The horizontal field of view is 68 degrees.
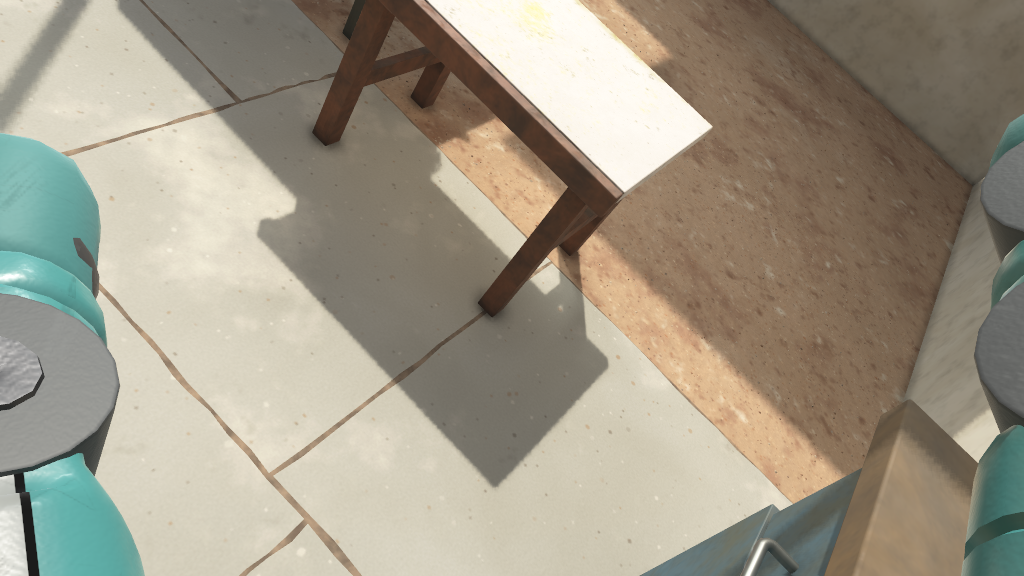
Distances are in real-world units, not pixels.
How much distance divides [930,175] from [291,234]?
3355 millimetres

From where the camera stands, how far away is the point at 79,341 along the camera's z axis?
0.077 m

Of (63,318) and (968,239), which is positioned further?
(968,239)

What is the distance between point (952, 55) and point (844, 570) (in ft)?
13.049

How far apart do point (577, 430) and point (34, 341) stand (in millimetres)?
1656

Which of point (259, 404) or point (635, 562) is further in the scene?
point (635, 562)

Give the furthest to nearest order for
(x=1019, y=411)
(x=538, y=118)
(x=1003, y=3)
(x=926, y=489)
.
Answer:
1. (x=1003, y=3)
2. (x=538, y=118)
3. (x=926, y=489)
4. (x=1019, y=411)

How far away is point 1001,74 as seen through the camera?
3.707 meters

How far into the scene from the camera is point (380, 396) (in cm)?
149.6

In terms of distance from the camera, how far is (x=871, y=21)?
3.918m

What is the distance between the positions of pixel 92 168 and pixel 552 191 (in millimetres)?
1160

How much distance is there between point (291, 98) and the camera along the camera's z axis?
1874mm

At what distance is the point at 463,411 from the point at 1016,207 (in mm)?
1517

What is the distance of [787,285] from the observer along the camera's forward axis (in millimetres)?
2488

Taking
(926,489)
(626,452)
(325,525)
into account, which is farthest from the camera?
(626,452)

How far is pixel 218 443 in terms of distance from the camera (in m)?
1.288

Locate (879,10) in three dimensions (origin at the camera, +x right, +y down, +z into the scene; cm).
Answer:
(187.7, -141.7, 387.7)

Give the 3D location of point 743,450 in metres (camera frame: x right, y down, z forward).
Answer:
(0.584, 0.410, 1.914)

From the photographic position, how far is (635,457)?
1.725 meters

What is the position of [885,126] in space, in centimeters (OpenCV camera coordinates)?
(190.4, -82.3, 386.9)

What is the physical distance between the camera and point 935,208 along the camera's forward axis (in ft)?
11.593

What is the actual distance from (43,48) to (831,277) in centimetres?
240.7

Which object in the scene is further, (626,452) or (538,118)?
(626,452)
